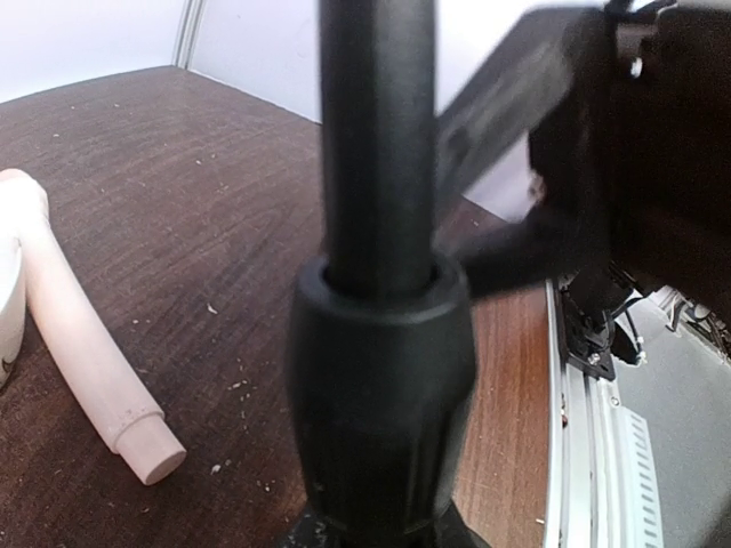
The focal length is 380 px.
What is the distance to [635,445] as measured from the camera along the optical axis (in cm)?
26.9

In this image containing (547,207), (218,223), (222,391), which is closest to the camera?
(547,207)

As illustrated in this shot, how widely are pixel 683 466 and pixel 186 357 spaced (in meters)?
0.44

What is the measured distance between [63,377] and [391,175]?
20.8 centimetres

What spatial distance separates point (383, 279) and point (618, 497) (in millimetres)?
303

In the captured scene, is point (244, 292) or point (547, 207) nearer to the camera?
point (547, 207)

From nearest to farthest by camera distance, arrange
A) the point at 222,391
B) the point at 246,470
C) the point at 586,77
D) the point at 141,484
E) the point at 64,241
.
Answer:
the point at 586,77, the point at 141,484, the point at 246,470, the point at 222,391, the point at 64,241

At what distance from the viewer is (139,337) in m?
0.19

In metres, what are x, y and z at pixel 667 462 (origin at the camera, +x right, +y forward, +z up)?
(0.277, 0.266, -0.168)

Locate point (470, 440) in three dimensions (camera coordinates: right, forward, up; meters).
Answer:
(0.060, 0.225, -0.097)

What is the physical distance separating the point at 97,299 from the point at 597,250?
249 mm

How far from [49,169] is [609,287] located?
0.56 metres

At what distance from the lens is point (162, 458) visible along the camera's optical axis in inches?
5.07

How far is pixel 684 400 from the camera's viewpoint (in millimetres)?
360

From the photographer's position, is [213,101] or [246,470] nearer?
[246,470]

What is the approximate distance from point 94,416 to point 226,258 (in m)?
0.15

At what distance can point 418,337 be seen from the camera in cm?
4.0

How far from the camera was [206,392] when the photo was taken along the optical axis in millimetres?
184

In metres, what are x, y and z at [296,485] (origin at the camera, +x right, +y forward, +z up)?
(-0.038, 0.166, -0.097)

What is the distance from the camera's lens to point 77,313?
14.9 cm

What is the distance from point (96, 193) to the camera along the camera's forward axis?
25.5 centimetres

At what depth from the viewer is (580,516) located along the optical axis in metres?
0.20

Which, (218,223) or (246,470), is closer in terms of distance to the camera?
(246,470)
